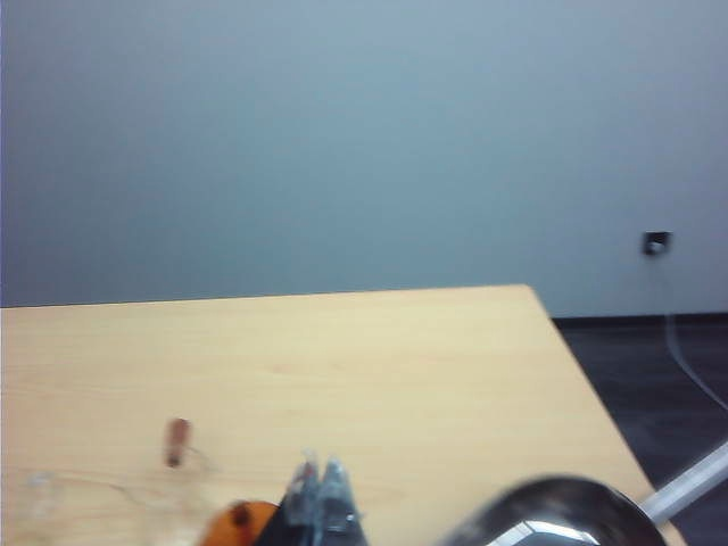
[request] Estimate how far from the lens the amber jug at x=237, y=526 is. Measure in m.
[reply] Around 0.34 metres
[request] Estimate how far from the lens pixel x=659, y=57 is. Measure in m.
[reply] Around 1.63 metres
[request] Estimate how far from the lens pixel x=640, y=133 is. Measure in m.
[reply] Around 1.73 metres
